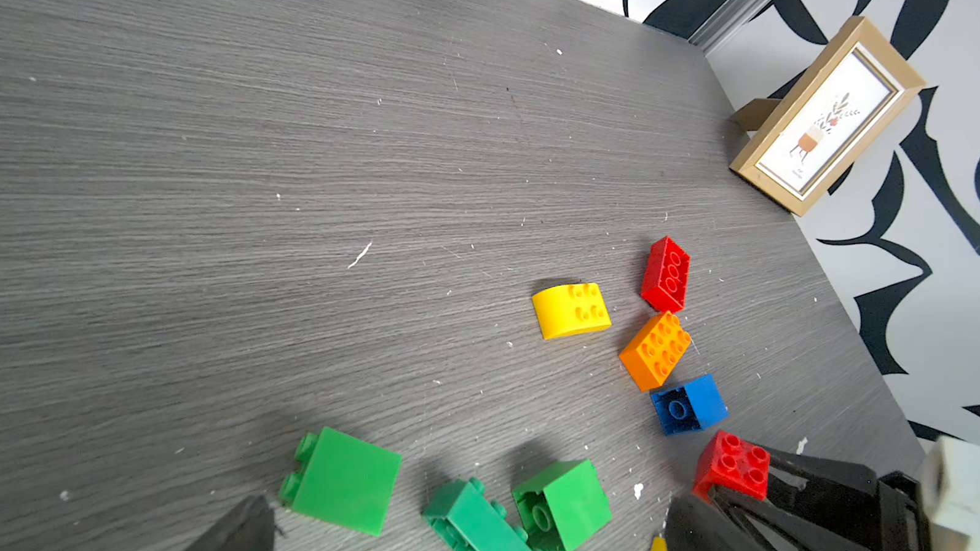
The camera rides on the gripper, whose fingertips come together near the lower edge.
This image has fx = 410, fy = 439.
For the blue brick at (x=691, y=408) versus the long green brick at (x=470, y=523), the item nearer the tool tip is the long green brick.
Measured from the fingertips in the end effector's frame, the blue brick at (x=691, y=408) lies 171 mm to the right, 125 mm down and 174 mm forward.
